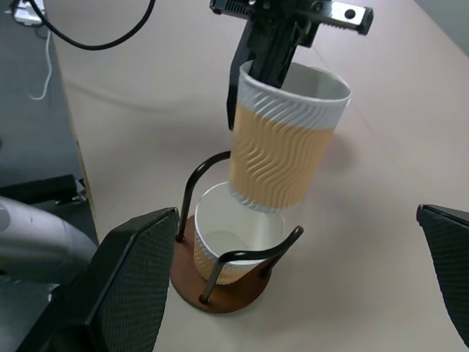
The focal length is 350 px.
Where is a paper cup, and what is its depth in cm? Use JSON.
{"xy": [286, 125], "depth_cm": 19.8}
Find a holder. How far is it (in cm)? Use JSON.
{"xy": [210, 297], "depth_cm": 32.5}
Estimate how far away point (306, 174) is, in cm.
23.0
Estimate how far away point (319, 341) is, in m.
0.34
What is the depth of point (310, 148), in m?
0.21
